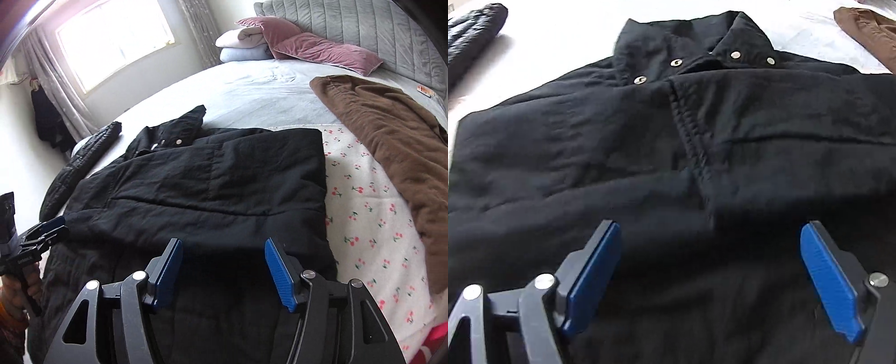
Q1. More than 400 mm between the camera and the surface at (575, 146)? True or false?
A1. false

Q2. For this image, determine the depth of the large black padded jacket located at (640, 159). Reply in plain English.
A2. Its depth is about 220 mm.

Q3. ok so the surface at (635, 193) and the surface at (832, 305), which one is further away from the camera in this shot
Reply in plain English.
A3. Farther: the surface at (635, 193)

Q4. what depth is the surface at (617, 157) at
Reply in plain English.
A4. The surface at (617, 157) sits about 221 mm away.

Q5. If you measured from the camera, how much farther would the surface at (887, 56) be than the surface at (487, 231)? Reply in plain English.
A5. Roughly 220 mm farther from the camera.

